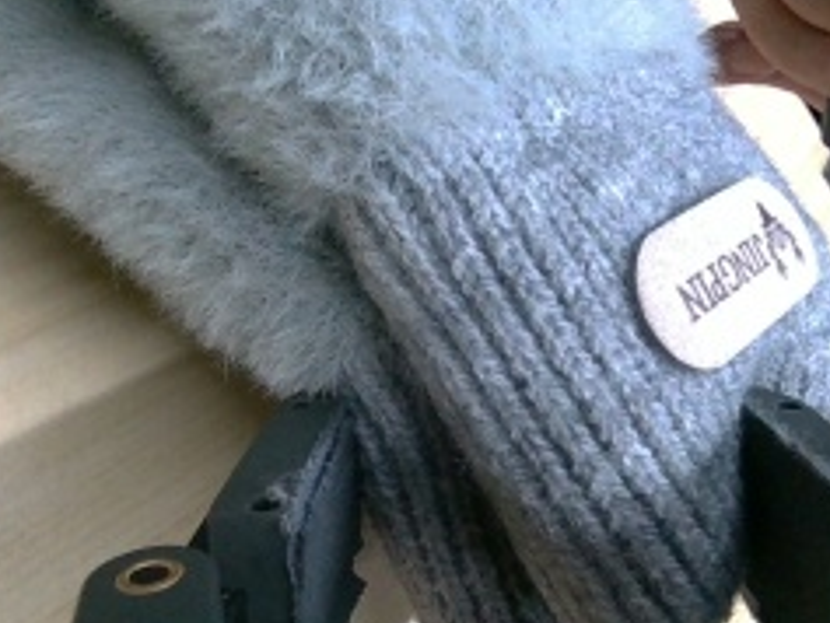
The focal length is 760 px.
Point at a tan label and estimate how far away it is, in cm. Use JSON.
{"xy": [726, 274], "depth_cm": 9.4}
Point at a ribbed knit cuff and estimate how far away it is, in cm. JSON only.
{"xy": [551, 428], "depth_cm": 8.4}
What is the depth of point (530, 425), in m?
0.08
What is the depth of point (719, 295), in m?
0.09
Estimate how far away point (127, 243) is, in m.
0.09
